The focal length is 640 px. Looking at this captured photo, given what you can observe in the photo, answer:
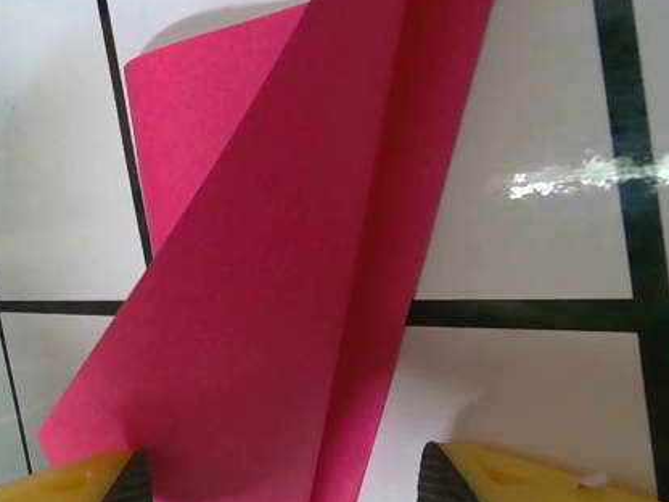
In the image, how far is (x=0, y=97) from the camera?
174 mm

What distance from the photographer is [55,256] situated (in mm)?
169

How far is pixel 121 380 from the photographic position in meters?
0.098

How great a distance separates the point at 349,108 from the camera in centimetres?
8.3

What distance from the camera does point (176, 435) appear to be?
0.328ft

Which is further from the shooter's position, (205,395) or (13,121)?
(13,121)

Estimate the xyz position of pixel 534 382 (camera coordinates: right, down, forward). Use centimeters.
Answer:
(2.6, 1.7, 8.6)

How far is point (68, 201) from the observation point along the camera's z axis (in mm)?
159

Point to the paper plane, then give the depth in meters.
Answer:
[288, 335], 0.094 meters

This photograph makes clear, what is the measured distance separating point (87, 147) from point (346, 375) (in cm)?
8.9

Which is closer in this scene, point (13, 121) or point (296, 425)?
point (296, 425)

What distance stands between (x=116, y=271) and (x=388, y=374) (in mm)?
80

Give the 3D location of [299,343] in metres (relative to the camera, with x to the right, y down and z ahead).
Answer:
(-0.005, 0.014, 0.094)

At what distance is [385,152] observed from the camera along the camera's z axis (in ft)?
0.296

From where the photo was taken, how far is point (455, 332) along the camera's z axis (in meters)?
0.092

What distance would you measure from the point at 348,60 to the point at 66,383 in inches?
5.55

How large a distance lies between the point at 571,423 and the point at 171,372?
57 mm
